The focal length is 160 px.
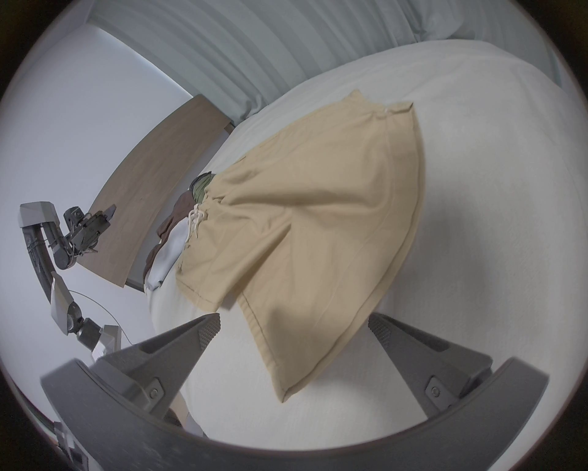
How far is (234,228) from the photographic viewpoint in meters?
0.242

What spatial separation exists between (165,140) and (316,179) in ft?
4.148

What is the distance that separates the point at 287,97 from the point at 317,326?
1064 mm

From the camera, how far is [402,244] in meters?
0.093

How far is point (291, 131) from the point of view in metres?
0.313

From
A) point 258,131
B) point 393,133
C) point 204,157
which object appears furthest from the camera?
point 204,157

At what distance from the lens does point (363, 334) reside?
8.7 centimetres

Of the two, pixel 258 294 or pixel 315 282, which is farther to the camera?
pixel 258 294

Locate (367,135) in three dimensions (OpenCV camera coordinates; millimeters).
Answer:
(78, -104, 139)

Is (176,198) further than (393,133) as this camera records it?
Yes

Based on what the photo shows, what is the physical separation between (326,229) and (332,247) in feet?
0.063

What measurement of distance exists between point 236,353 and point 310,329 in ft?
0.318

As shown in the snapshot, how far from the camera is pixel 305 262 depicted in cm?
13.2

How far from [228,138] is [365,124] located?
4.576ft

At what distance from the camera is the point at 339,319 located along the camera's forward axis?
0.094 metres

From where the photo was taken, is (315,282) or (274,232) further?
(274,232)

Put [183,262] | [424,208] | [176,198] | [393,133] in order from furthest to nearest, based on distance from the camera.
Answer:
[176,198], [183,262], [393,133], [424,208]

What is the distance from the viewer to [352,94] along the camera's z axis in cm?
25.0

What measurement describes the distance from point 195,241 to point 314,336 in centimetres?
31.6

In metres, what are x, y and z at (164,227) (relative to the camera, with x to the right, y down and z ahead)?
(-0.516, -0.036, 0.528)

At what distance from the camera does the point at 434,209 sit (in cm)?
8.9

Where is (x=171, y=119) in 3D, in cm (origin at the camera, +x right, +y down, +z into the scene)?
(-88.5, -84.8, 80.6)

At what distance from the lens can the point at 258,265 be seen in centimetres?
17.4
